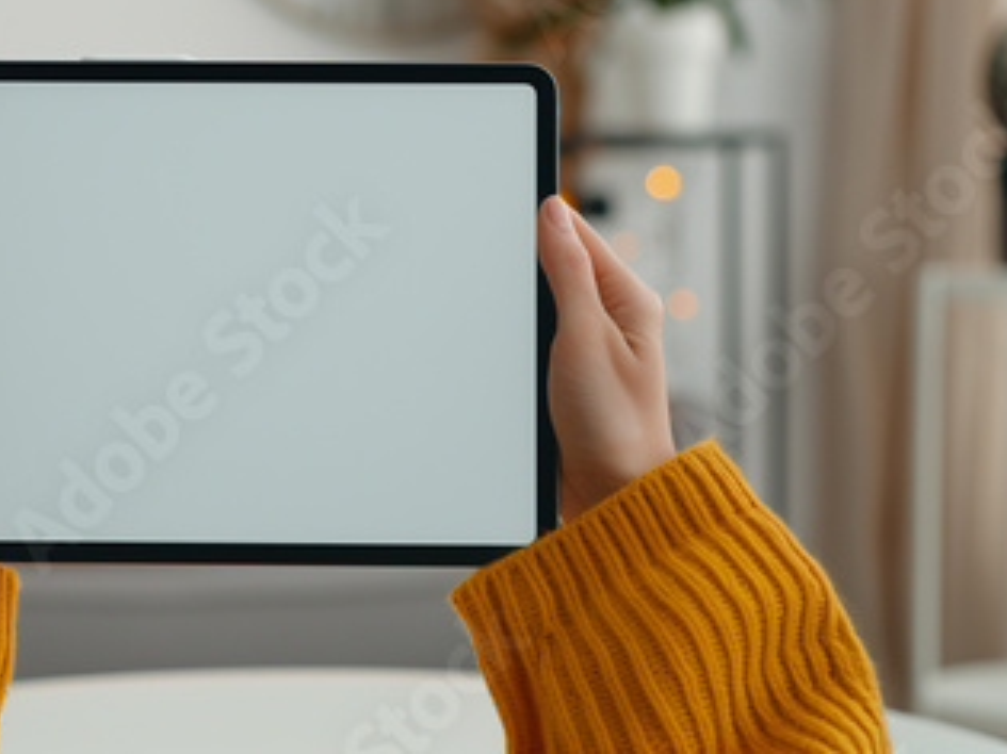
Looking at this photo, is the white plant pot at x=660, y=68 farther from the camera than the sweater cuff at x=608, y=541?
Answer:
yep
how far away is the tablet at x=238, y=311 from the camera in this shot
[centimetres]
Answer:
114.9 centimetres
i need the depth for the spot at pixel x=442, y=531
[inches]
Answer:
45.3 inches
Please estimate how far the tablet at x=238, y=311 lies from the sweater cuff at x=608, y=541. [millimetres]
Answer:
206 millimetres
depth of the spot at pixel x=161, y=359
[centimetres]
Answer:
115.3 centimetres
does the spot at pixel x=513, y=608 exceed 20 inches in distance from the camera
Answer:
yep
